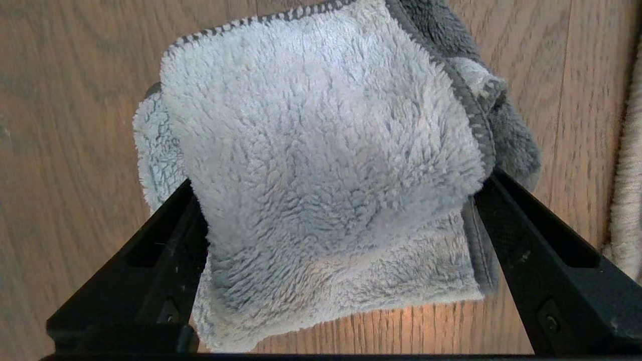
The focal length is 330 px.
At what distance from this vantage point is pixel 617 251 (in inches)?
5.72

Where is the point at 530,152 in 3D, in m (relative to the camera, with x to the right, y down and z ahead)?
(0.076, -0.013, 0.117)

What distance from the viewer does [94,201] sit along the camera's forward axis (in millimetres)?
144

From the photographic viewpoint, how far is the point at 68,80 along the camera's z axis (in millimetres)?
134

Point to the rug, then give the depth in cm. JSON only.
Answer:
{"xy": [627, 201], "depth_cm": 13.9}

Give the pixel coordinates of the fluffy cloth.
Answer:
[321, 140]

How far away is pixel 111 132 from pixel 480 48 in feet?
0.503

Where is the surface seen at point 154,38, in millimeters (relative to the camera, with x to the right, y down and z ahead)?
(-66, -59, 129)

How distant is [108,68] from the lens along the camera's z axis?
0.132 meters

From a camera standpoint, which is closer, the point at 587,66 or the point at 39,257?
the point at 587,66

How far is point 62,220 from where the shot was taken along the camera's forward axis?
0.146m

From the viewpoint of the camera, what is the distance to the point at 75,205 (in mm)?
144

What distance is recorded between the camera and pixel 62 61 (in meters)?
0.133

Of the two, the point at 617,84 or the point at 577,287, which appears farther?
the point at 617,84

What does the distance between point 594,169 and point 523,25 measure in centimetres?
6.8

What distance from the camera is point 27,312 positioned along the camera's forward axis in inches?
6.23

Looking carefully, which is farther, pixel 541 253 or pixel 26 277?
pixel 26 277

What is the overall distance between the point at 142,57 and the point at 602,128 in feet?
0.617

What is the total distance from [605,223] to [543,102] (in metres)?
0.065
